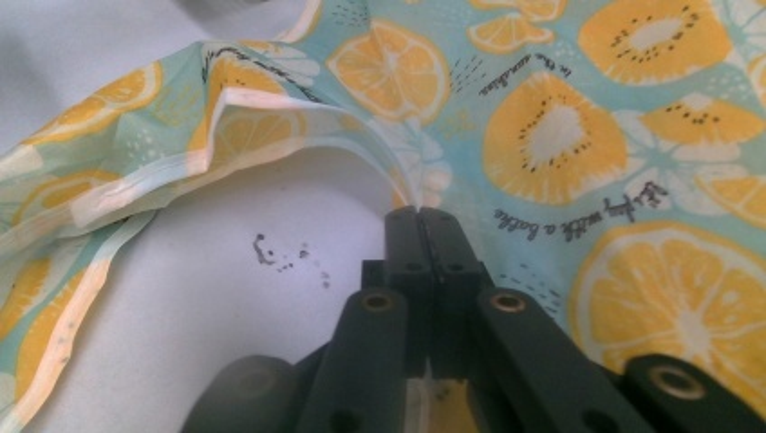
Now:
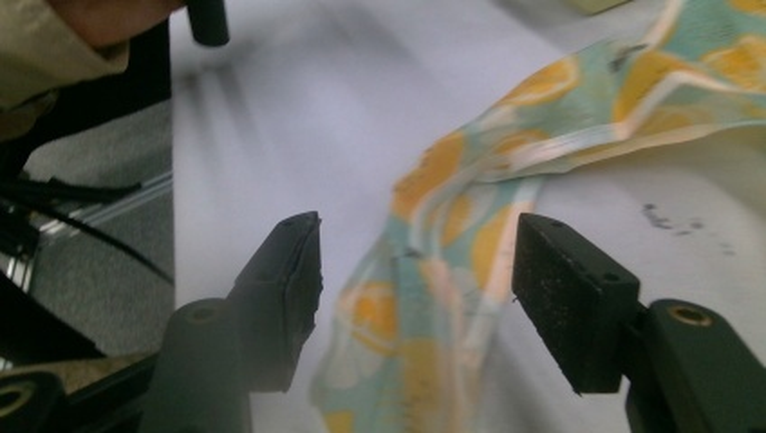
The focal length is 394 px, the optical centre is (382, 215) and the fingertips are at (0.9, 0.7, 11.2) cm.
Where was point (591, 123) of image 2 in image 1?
[155, 156]
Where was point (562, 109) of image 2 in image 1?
[121, 139]
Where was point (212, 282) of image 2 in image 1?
out of view
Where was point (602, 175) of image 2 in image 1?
[219, 203]
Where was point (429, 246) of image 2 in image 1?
out of view
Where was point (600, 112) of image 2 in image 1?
[173, 138]
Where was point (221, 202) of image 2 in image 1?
out of view
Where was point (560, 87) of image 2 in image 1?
[111, 111]
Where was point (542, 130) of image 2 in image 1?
[106, 169]
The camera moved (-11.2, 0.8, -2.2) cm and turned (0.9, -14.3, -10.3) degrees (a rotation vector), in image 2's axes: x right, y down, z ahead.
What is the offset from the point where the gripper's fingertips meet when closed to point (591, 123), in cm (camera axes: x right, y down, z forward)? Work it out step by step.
In image 1: (155, 156)
Lens distortion: small
Corrected for the turn = (155, 156) rotated by (-0.9, 14.3, 10.3) degrees = (283, 140)
Disparity in x = 283 - 591 = -308 px
Pixels from centre = 283 - 382 = -99 px
Depth = (focal length * move right - pixels from centre * move ahead) / disparity = (394 * (-11.2) - (-99) * (-2.2)) / (-308) = (-4412.8 - 217.8) / (-308) = -4630.6 / (-308) = 15.0 cm
Right of the camera = (x - centre x) * depth / focal length = (591 - 382) * 15.0 / 394 = 8.0 cm
Down from the camera = (y - centre y) * depth / focal length = (123 - 215) * 15.0 / 394 = -3.5 cm
From the fingertips = (right, down, depth) - fingertips = (8.0, -3.5, 15.0) - (0.9, 0.7, 11.2) = (7.1, -4.2, 3.8) cm
If I closed now, would that point be between the fingertips? no
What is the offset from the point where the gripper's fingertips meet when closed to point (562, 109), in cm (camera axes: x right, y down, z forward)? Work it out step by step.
In image 1: (121, 139)
Lens distortion: small
Corrected for the turn = (121, 139) rotated by (-0.9, 14.3, 10.3) degrees = (259, 122)
Disparity in x = 259 - 562 = -303 px
Pixels from centre = 259 - 382 = -123 px
Depth = (focal length * move right - pixels from centre * move ahead) / disparity = (394 * (-11.2) - (-123) * (-2.2)) / (-303) = (-4412.8 - 270.6) / (-303) = -4683.4 / (-303) = 15.5 cm
Right of the camera = (x - centre x) * depth / focal length = (562 - 382) * 15.5 / 394 = 7.1 cm
Down from the camera = (y - centre y) * depth / focal length = (109 - 215) * 15.5 / 394 = -4.2 cm
From the fingertips = (right, down, depth) - fingertips = (7.1, -4.2, 15.5) - (0.9, 0.7, 11.2) = (6.2, -4.9, 4.3) cm
If I closed now, would that point be between the fingertips? no
